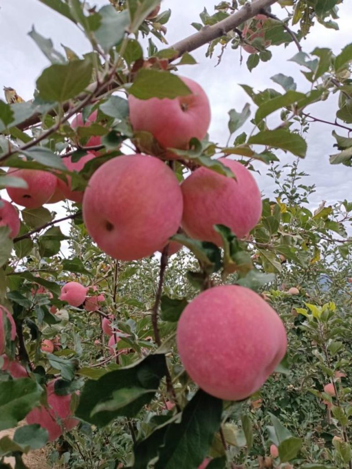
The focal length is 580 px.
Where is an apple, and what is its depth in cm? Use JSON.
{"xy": [230, 341], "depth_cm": 37.6}
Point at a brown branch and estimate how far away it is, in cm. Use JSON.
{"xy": [45, 226], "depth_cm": 61.5}
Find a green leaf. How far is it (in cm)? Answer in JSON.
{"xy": [118, 383], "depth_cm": 43.1}
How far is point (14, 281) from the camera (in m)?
0.699
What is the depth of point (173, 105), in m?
0.425
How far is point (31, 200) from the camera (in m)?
0.546
